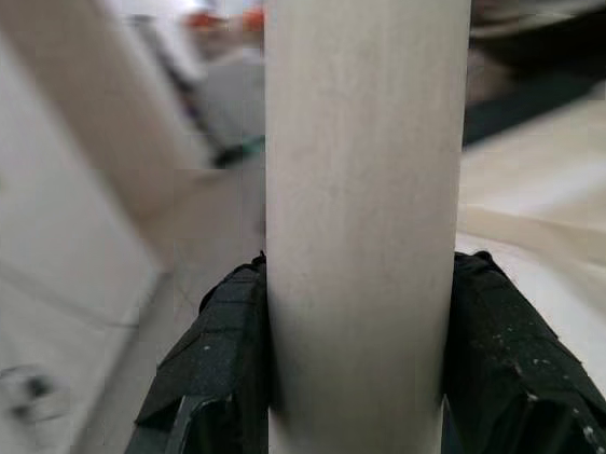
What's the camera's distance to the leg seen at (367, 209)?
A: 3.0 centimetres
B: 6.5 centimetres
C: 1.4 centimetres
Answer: B
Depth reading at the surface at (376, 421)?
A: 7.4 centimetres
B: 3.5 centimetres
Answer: A
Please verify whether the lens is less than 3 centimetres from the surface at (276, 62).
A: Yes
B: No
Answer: B
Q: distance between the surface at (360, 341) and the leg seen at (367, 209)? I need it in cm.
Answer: 2.1 centimetres
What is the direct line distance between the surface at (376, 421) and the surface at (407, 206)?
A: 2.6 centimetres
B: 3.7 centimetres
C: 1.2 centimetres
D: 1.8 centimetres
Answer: B
